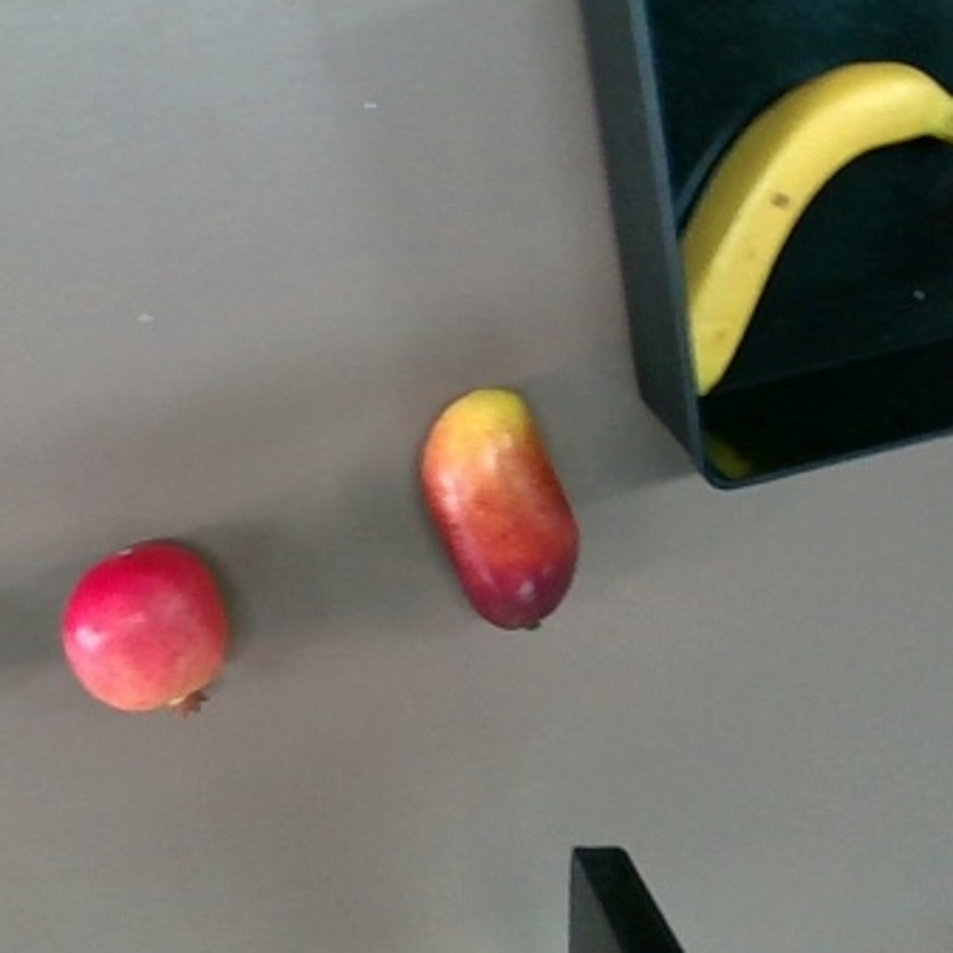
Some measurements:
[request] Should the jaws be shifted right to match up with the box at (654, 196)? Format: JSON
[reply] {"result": true}
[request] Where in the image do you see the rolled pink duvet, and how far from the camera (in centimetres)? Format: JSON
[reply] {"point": null, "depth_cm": null}
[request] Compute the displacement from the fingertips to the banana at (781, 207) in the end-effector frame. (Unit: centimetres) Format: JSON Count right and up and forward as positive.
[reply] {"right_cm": 21.8, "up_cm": 14.8, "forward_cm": 34.5}
